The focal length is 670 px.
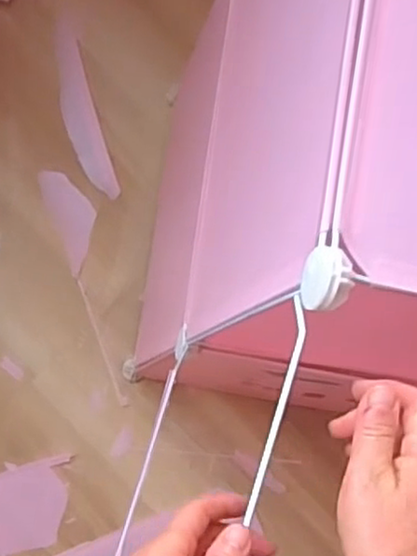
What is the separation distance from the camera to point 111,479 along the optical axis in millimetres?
1035

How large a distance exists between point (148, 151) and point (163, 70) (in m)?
0.133

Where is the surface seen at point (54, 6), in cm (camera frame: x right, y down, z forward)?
(-26.2, -43.9, 119.3)

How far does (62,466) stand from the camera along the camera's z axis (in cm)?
100.5

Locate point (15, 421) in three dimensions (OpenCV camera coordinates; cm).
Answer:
(-30.3, 22.5, 100.5)

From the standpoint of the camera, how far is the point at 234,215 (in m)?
0.734

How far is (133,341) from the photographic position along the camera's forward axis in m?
1.111

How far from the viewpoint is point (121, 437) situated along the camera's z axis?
105.5 cm

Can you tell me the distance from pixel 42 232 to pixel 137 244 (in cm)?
16.6

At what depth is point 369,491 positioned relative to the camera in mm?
318

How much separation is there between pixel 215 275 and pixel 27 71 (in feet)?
2.041

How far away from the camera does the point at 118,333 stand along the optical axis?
1.113m

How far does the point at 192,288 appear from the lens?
731 millimetres

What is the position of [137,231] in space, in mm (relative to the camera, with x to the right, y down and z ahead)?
(-123, -71, 1161)

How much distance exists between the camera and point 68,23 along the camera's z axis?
1.190 metres
